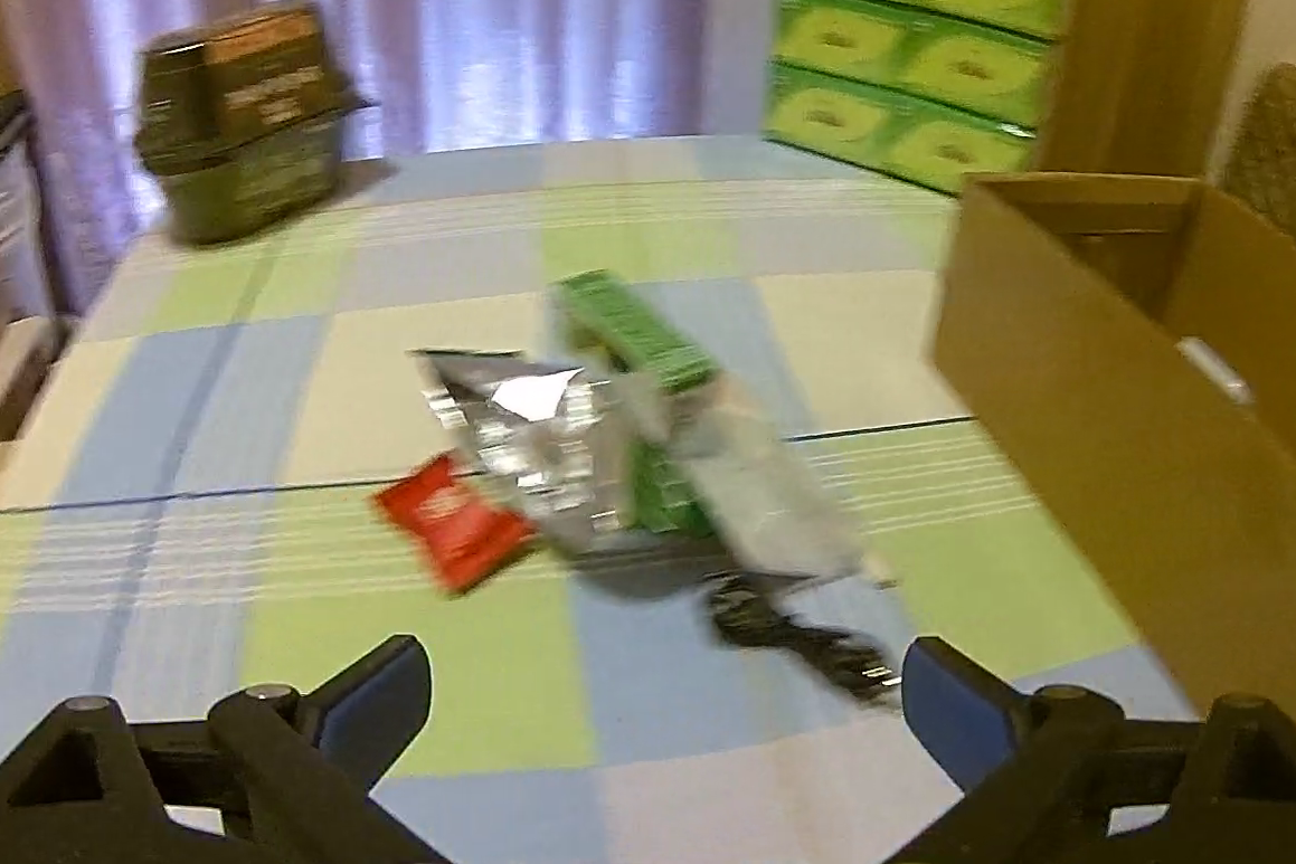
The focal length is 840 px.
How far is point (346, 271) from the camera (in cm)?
56.9
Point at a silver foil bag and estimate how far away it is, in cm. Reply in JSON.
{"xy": [535, 432], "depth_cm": 38.9}
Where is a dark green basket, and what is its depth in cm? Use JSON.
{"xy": [244, 124], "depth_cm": 54.1}
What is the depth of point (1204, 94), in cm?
86.1
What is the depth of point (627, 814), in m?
0.280
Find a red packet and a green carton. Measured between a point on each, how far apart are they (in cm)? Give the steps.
Red packet: pixel (451, 521), depth ≈ 36.6 cm
Green carton: pixel (635, 331), depth ≈ 41.8 cm
Offset in the image plane ≈ 12.2 cm
Depth offset = 41.8 - 36.6 = 5.2 cm
Straight-line distance = sqrt(offset in the image plane^2 + depth offset^2) = sqrt(12.2^2 + 5.2^2) = 13.3 cm
